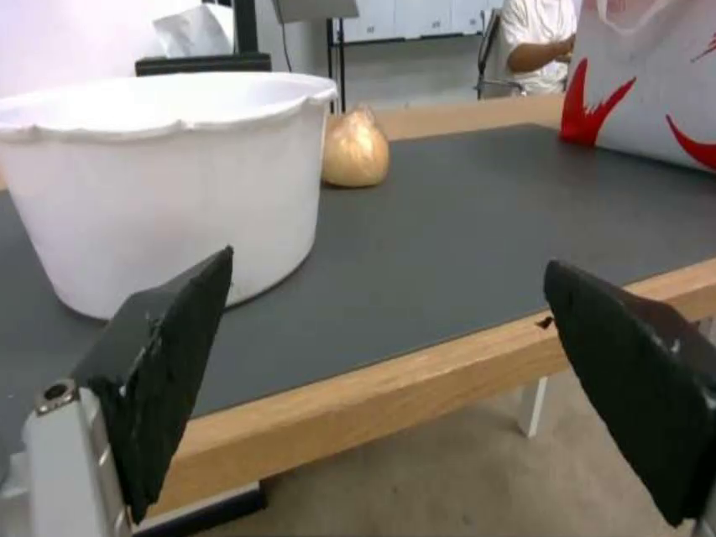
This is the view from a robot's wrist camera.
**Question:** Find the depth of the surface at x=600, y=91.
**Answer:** Roughly 0.520 m from the viewpoint.

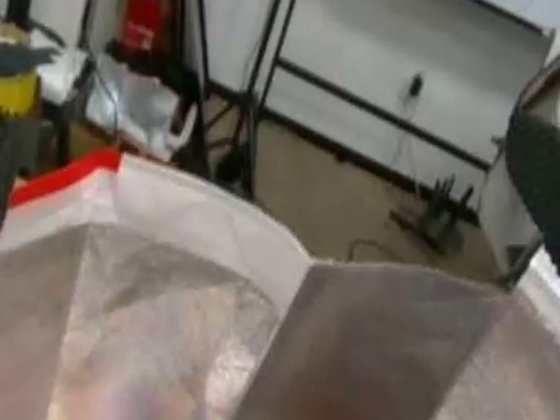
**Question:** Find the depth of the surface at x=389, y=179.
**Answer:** Roughly 3.205 m from the viewpoint.

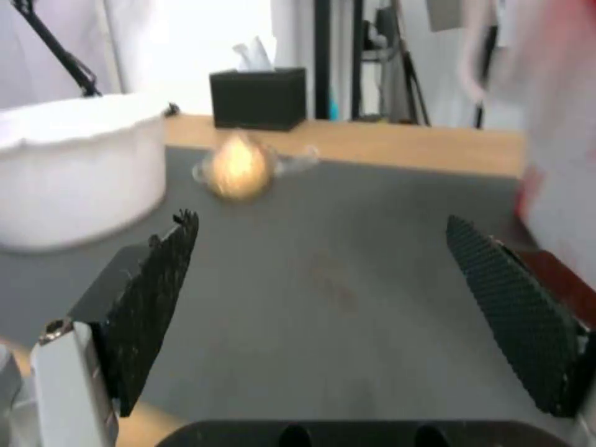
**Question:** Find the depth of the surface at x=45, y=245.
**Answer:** Roughly 0.323 m from the viewpoint.

